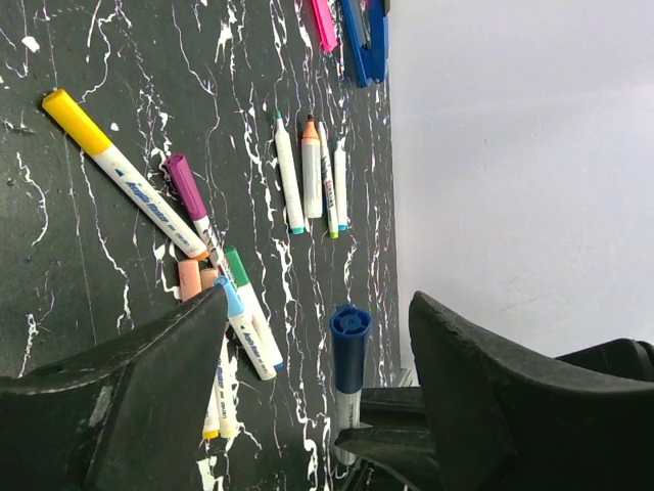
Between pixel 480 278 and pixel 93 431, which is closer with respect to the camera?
pixel 93 431

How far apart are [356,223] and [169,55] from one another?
0.345 meters

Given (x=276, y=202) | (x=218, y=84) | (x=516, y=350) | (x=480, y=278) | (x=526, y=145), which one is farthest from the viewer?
(x=480, y=278)

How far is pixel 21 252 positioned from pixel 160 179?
0.289 ft

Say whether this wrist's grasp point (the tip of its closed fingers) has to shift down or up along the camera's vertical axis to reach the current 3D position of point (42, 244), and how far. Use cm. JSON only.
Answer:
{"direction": "up", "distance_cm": 2.0}

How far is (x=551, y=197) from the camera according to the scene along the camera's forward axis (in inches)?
25.89

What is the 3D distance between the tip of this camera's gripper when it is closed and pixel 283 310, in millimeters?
229

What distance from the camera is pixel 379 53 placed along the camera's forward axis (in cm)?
53.1

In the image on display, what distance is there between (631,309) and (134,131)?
0.748 meters

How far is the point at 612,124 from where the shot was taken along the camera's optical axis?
61.2 cm

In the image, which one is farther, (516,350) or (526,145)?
(526,145)

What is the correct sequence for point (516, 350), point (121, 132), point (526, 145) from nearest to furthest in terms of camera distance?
point (516, 350) → point (121, 132) → point (526, 145)

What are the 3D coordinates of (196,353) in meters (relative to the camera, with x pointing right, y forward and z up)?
(-0.037, 0.119, -0.031)

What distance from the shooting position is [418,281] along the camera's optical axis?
0.762 m

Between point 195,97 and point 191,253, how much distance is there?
10.4cm

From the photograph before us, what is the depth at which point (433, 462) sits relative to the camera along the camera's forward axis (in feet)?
0.562

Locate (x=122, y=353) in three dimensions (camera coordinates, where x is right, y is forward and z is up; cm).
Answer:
(-4.3, 8.6, -2.3)

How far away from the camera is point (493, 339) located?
96 millimetres

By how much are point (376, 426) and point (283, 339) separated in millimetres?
206

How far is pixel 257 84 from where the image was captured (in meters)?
0.332

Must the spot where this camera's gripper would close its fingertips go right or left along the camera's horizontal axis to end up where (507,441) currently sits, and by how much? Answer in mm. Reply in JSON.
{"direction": "right", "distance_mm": 35}

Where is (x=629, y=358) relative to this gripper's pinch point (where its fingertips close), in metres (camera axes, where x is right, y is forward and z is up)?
(0.124, 0.006, -0.024)

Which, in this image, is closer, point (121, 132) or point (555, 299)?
point (121, 132)

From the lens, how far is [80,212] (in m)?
0.195

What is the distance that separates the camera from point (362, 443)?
167 mm

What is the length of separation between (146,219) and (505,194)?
0.622m

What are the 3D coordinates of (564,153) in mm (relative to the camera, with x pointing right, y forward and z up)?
(397, 642, 153)
